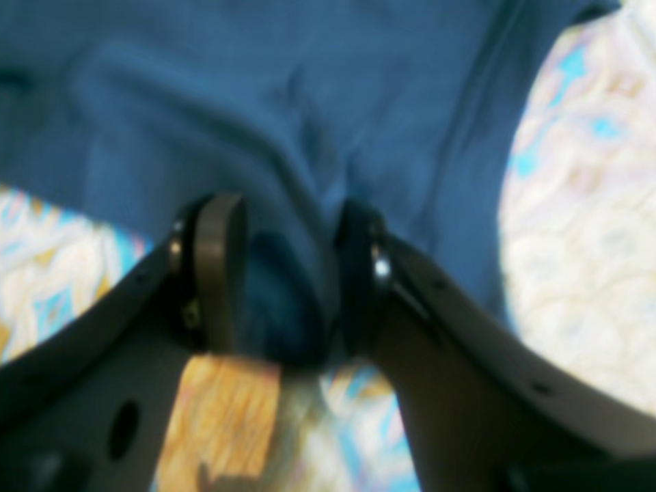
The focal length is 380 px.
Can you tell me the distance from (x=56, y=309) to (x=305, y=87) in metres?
0.18

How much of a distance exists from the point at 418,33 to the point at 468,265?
0.349 feet

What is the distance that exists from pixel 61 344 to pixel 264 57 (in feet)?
0.54

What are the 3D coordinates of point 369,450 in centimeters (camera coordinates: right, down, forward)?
(1.7, 8.7, 16.2)

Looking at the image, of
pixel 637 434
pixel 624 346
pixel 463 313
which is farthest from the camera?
pixel 624 346

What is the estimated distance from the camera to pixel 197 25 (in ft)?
0.61

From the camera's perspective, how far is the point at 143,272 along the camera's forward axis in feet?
0.27

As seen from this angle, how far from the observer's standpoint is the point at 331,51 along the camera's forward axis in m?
0.18

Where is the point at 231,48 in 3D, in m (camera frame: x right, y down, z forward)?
(-0.048, -0.099, 0.182)

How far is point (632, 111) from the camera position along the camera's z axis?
16.9 centimetres

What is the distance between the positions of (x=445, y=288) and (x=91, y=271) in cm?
18.9

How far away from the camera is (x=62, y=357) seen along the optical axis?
5.6cm

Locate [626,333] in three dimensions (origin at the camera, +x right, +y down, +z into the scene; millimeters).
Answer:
(114, 34, 158)

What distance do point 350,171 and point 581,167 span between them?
0.313 feet

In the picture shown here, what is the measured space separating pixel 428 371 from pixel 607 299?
0.402 ft

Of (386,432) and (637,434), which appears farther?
(386,432)

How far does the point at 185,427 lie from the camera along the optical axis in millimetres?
172

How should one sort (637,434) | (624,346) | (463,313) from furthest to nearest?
(624,346)
(463,313)
(637,434)

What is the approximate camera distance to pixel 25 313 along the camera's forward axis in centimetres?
19.4

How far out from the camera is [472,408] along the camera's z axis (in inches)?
2.55

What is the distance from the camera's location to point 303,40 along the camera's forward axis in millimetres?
178

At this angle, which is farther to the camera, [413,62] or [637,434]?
[413,62]

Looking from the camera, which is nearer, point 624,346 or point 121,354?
point 121,354
